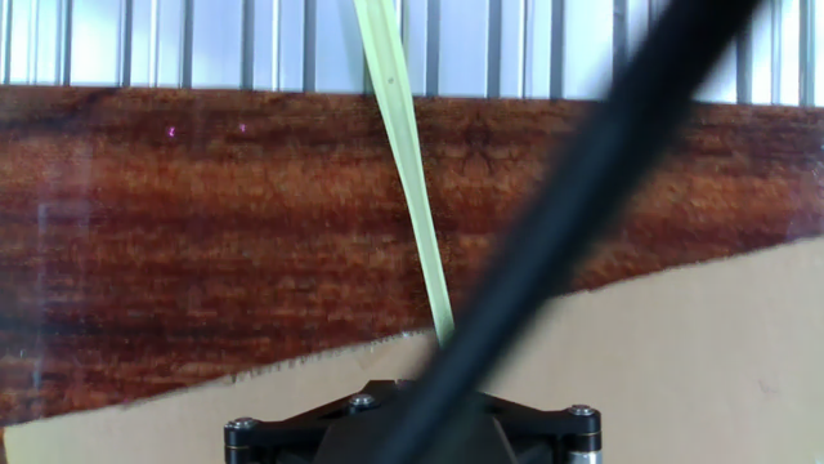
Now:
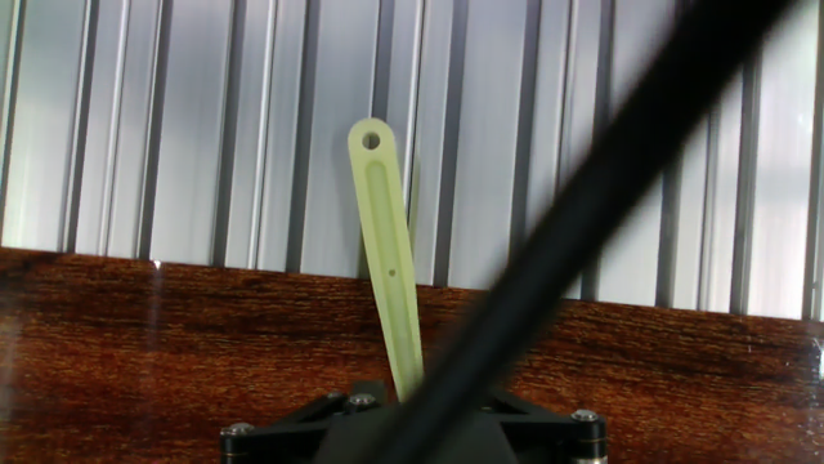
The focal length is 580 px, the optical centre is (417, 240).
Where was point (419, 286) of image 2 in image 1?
[414, 96]
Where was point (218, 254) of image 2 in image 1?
[247, 75]
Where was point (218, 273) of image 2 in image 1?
[248, 95]
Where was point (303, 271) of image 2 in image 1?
[317, 88]
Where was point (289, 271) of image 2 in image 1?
[306, 89]
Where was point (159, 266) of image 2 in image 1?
[199, 91]
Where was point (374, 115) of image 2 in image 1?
out of view
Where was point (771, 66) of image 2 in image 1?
out of view
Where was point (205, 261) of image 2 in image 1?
[237, 82]
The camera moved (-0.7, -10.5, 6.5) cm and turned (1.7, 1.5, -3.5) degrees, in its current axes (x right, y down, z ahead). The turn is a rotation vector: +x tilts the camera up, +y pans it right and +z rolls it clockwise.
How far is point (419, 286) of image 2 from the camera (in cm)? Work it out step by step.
In image 1: (414, 96)
Lens distortion: small
Without the rotation = (414, 96) rotated by (-1.7, -1.5, 3.5) degrees = (407, 114)
Shift in y = 114 − 286 = -172 px
Pixels from centre = 114 − 240 = -126 px
Depth = (focal length × move down − pixels from centre × move ahead) / shift = (580 × (-10.5) − (-126) × 6.5) / (-172) = (-6090 − (-819)) / (-172) = -5271 / (-172) = 30.6 cm
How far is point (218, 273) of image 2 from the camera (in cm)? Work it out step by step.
In image 1: (248, 95)
Lens distortion: small
Without the rotation = (248, 95) rotated by (-1.7, -1.5, 3.5) degrees = (241, 102)
Shift in y = 102 − 273 = -171 px
Pixels from centre = 102 − 240 = -138 px
Depth = (focal length × move down − pixels from centre × move ahead) / shift = (580 × (-10.5) − (-138) × 6.5) / (-171) = (-6090 − (-897)) / (-171) = -5193 / (-171) = 30.4 cm
